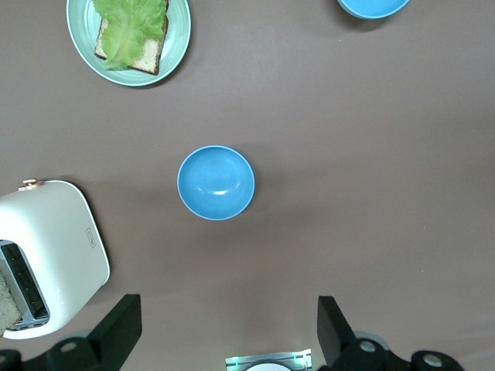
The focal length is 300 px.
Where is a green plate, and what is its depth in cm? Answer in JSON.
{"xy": [83, 18], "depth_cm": 49.2}
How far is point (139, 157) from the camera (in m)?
0.56
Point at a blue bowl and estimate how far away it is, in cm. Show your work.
Position in the image: (215, 178)
Edges: (177, 182), (254, 182)
Size in the image = 254 - 177 = 77 px
True size ≈ 13.5 cm
Distance from the camera = focal length · true size / size in the image = 300 · 13.5 / 77 = 52.6 cm
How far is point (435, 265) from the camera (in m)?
0.62
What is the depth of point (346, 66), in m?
0.52
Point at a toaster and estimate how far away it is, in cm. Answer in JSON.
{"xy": [54, 260], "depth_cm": 45.7}
